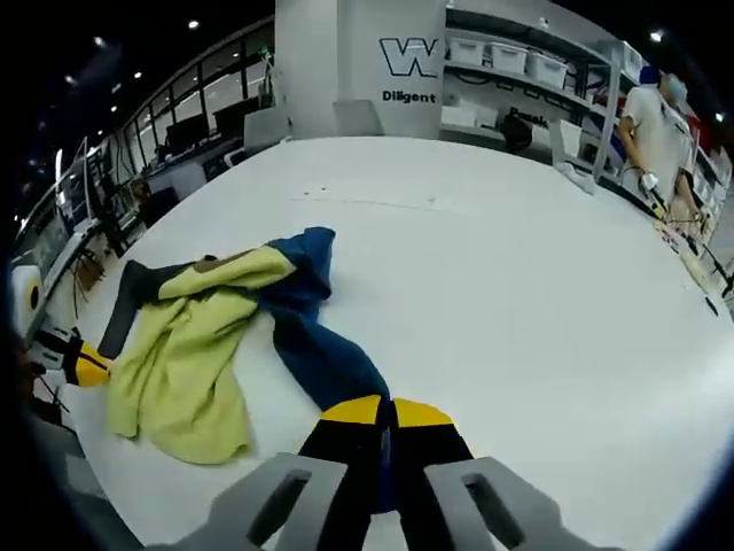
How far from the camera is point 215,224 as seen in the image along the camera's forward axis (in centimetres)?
37.1

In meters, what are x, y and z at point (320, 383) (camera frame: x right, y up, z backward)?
(-0.039, -0.064, -0.146)

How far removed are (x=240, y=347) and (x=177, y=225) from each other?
1.442 ft

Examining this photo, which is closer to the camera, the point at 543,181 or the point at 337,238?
the point at 337,238

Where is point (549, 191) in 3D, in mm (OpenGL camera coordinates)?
(444, 251, -483)

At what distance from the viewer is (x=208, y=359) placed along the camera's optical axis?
0.171 m

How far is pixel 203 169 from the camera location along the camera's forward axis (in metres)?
1.449

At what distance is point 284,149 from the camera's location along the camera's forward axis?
0.781 meters

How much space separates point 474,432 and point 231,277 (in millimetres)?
249

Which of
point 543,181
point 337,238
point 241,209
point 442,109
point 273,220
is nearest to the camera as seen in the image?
point 337,238

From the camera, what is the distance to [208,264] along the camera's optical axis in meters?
0.220

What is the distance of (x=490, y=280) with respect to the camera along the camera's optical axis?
25.1cm

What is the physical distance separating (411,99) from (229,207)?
234.8cm

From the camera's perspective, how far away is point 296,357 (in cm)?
16.1

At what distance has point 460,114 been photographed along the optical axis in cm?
146.2

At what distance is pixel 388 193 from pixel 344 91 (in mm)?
2318

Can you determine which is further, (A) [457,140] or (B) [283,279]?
(A) [457,140]

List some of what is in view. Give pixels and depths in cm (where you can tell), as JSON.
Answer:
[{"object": "wall bearing dark lettering", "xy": [410, 69]}, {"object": "navy sleeve", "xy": [327, 356], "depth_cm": 14.5}, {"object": "table stand white storage shelves", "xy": [516, 63]}, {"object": "white shirt", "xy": [654, 121]}]
